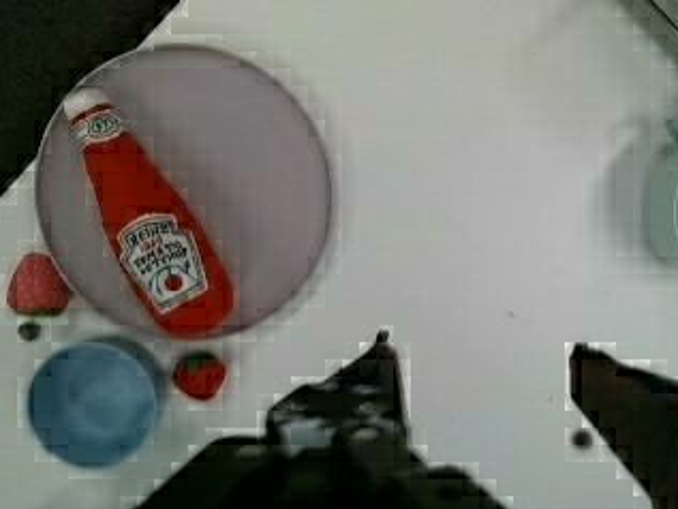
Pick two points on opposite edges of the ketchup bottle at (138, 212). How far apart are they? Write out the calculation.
Real size ≈ 6.1 cm
Edge pixels: (106, 232), (174, 191)
Size in pixels = √((174 − 106)² + (232 − 191)²) = 79 px
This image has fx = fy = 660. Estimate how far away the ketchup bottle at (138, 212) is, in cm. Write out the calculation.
Depth = focal length × real size / size in pixels = 660 × 6.1 / 79 = 51.0 cm
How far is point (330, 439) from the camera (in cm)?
11.0
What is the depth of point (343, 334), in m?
0.586
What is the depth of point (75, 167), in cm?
55.2
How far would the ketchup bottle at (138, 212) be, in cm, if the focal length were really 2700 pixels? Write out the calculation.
Depth = focal length × real size / size in pixels = 2700 × 6.1 / 79 = 208.5 cm
